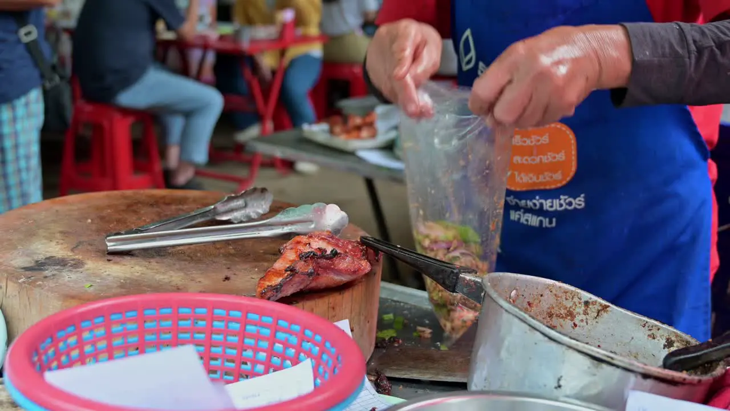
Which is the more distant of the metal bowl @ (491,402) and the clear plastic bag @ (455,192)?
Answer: clear plastic bag
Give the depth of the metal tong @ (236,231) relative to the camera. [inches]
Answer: 43.8
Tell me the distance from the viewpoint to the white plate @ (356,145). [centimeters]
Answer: 209.2
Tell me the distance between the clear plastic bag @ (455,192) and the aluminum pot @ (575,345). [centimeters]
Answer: 34.6
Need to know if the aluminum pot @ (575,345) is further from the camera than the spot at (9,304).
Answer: no
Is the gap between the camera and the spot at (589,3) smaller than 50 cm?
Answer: no
